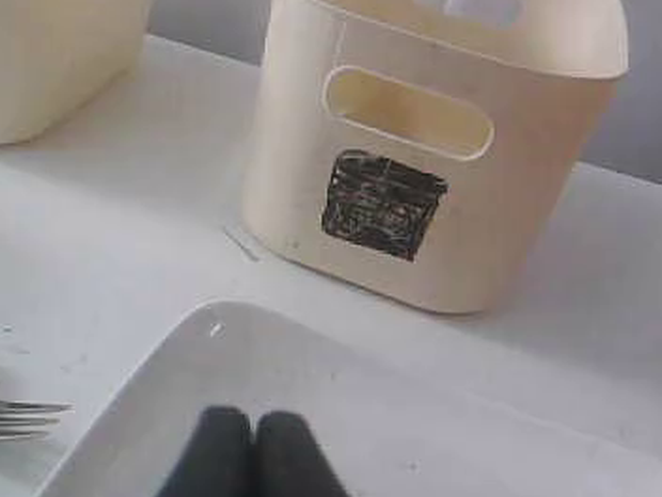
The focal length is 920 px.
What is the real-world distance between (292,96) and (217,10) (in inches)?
14.84

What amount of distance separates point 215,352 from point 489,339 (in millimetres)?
146

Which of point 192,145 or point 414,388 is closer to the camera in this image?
point 414,388

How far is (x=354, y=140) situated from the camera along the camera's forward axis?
0.431m

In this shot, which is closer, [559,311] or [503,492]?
[503,492]

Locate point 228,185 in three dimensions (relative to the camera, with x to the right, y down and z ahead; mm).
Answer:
(-62, -38, 553)

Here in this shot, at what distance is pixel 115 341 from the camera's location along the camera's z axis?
15.96 inches

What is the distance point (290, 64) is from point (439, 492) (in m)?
0.197

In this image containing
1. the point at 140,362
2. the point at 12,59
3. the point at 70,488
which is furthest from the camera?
the point at 12,59

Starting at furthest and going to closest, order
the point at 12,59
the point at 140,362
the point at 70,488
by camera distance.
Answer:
1. the point at 12,59
2. the point at 140,362
3. the point at 70,488

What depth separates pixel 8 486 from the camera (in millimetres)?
326

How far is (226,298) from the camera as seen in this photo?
0.451 m

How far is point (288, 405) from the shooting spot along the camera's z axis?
15.27 inches

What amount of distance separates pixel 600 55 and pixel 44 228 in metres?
0.309

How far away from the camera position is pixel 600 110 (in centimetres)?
41.3

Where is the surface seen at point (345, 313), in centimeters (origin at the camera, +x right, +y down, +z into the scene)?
(0.7, 3.2, 46.4)

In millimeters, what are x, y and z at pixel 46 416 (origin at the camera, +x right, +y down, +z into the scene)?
(-111, 66, 357)

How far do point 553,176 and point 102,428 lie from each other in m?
0.228

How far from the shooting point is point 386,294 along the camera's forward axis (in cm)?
48.0

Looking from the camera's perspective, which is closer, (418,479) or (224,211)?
(418,479)

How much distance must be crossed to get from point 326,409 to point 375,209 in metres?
0.106

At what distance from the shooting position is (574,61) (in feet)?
1.904

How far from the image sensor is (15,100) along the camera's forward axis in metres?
0.508
